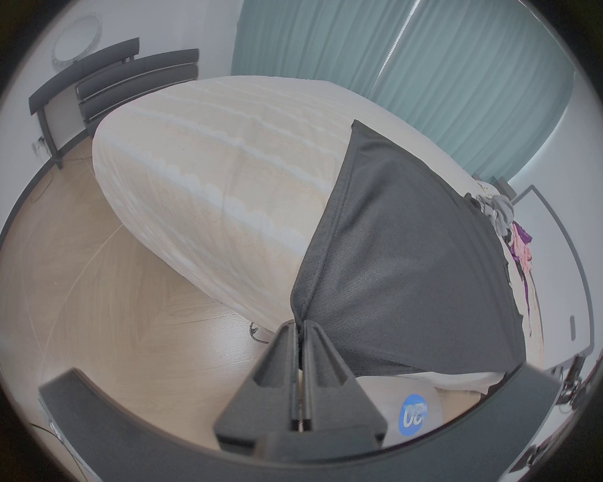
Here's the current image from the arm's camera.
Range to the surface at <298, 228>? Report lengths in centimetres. 13.7
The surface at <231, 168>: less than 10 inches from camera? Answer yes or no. yes
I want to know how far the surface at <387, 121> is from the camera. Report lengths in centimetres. 53.7
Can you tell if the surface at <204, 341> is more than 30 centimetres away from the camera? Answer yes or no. yes
